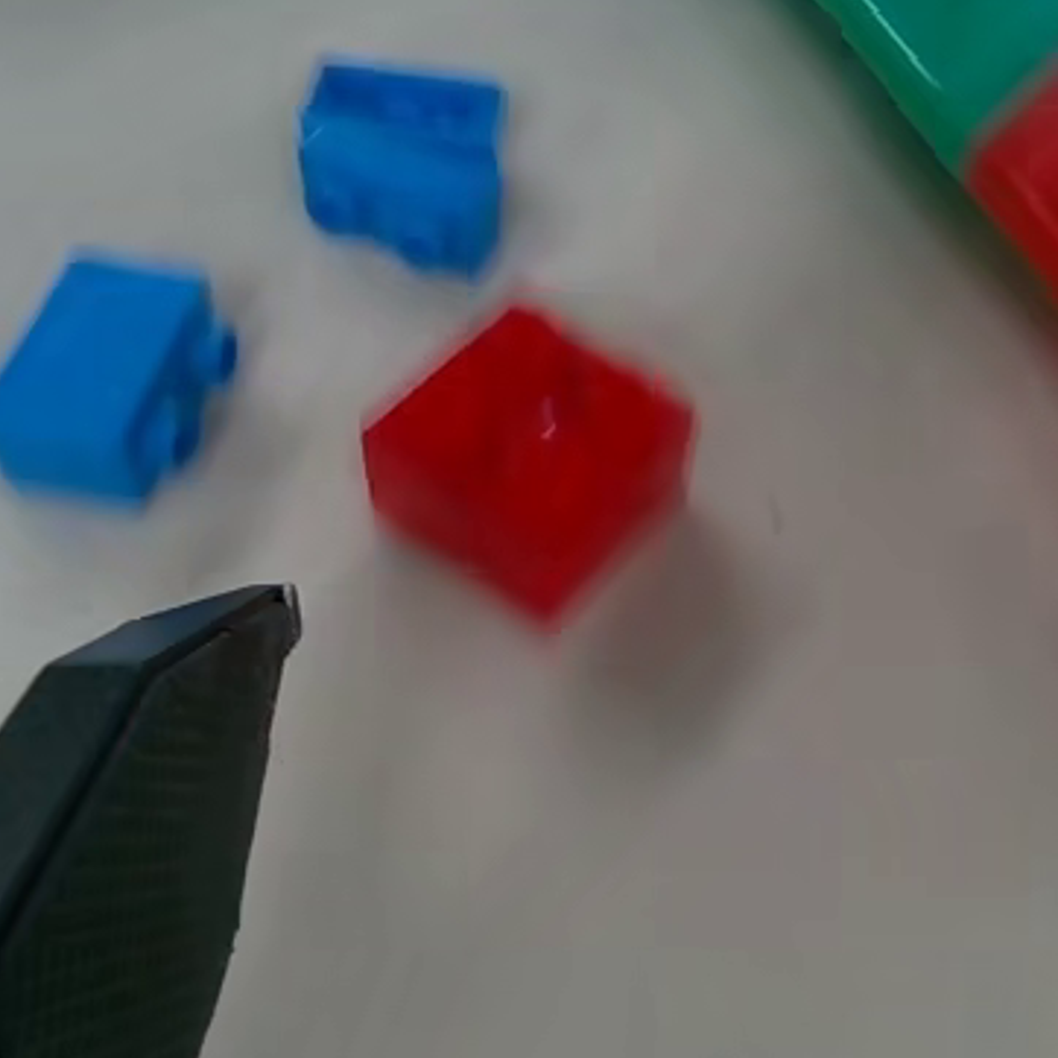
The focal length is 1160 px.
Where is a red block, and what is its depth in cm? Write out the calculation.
Position in the image: (533, 454)
Endpoints: (435, 547), (626, 366)
Size in the image = sqrt((626 - 435)^2 + (547 - 366)^2) = 263 px
Actual size ≈ 3.4 cm
Depth = focal length * actual size / size in the image = 1160 * 3.4 / 263 = 15.0 cm
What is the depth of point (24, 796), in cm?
6.3
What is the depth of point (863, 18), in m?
0.186
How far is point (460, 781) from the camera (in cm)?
14.3
